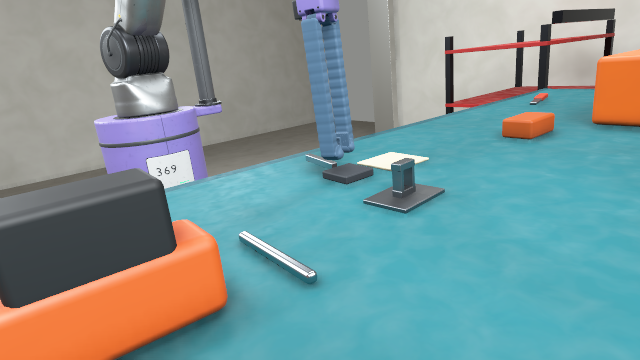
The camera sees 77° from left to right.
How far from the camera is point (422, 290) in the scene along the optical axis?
1.415 ft

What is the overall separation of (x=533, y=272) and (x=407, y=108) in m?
4.146

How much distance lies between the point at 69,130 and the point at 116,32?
5.065 meters

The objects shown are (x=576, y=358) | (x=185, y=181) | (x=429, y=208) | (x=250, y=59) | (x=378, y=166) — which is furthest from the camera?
(x=250, y=59)

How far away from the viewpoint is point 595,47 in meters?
2.907

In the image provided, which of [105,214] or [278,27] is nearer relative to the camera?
[105,214]

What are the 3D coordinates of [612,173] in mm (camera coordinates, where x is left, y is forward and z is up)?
(-526, 719, 12)

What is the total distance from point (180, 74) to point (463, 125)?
5.591m

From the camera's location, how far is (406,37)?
419.4cm

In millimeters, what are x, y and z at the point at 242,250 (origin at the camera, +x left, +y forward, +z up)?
(110, 570, -100)

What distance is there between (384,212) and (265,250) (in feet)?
0.716

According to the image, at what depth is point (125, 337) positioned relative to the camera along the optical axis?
36.6cm

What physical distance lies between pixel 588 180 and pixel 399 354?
554mm

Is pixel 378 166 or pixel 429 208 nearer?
pixel 429 208

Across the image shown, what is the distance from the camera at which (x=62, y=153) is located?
17.359 ft

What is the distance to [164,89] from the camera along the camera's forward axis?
1167 mm

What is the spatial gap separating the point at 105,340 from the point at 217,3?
6663mm

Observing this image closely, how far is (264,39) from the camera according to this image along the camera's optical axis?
22.268ft

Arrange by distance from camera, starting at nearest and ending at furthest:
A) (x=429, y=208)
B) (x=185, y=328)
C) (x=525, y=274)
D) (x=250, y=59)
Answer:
1. (x=185, y=328)
2. (x=525, y=274)
3. (x=429, y=208)
4. (x=250, y=59)

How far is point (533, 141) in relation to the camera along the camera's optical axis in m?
0.996

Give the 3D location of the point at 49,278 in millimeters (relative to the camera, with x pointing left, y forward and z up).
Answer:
(220, 325, -80)

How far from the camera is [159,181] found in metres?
0.370

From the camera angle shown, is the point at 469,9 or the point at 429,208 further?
the point at 469,9
